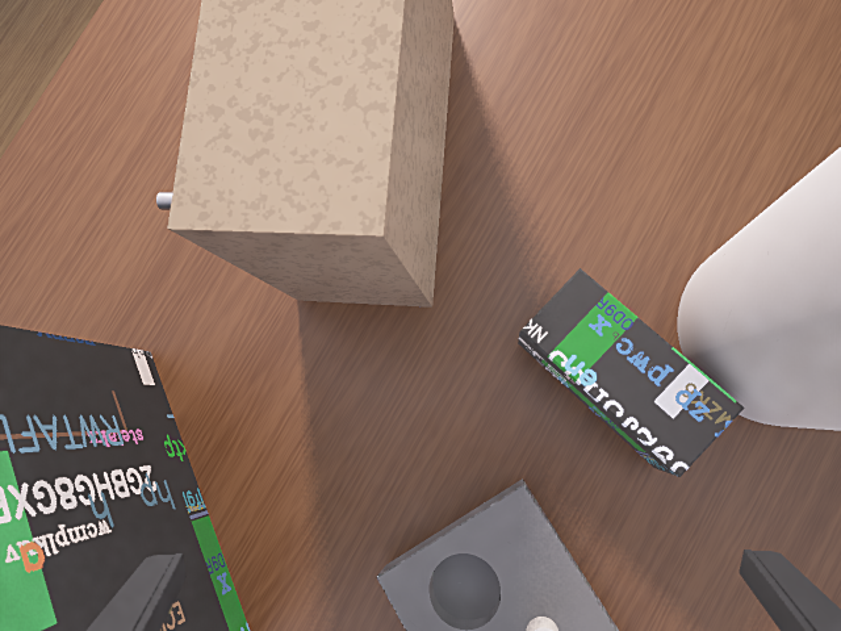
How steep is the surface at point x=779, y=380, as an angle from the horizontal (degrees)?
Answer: 89
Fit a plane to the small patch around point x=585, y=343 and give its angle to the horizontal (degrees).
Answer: 0
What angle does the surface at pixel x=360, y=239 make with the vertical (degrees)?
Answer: 2
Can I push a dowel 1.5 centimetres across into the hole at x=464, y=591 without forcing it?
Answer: yes
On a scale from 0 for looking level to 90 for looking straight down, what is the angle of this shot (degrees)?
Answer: 77
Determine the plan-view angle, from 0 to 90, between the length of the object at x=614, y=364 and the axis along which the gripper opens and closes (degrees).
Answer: 44
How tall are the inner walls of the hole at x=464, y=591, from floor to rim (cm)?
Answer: 1.0
